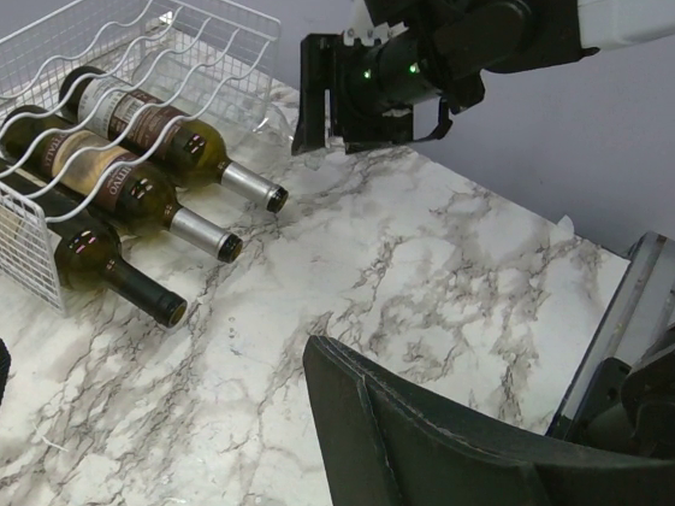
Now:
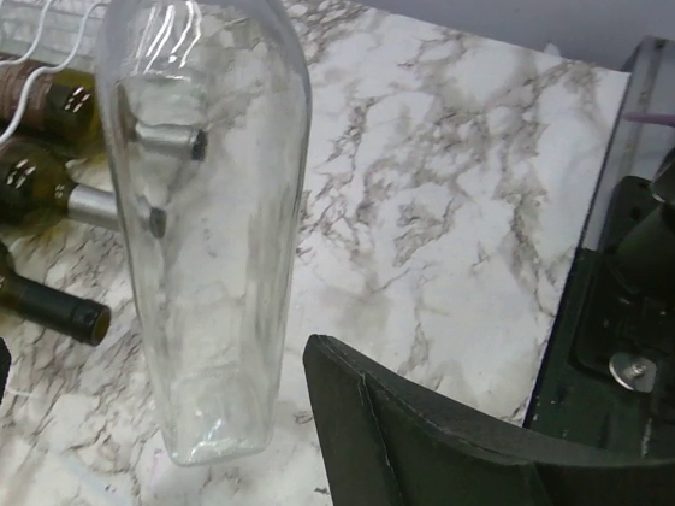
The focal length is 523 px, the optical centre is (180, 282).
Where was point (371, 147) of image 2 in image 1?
[392, 282]
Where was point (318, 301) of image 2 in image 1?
hidden
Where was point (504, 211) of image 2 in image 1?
[498, 366]
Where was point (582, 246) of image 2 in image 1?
[561, 413]
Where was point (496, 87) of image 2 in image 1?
[511, 249]
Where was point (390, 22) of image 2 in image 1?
[429, 169]
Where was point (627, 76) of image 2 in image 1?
[627, 263]
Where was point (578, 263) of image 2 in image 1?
[554, 427]
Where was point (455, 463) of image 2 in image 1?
on the gripper
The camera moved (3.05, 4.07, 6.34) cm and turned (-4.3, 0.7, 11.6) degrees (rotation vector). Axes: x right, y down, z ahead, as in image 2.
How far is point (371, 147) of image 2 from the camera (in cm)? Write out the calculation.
Match in image 1: (392, 282)
Lens distortion: small
Corrected for the turn = (392, 282) rotated by (4.3, -0.7, -11.6) degrees = (378, 201)
Parallax in y = 201 - 147 = 54 px
Pixels from centre = 201 - 282 = -81 px
Depth = (focal length · move down - pixels from centre · move ahead) / parallax = (523 · 4.07 - (-81) · 6.34) / 54 = (2128.61 - (-513.54)) / 54 = 2642.15 / 54 = 48.9 cm
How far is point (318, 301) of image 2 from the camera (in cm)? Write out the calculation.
Match in image 1: hidden, so can't triangulate
Depth ≈ 39.6 cm
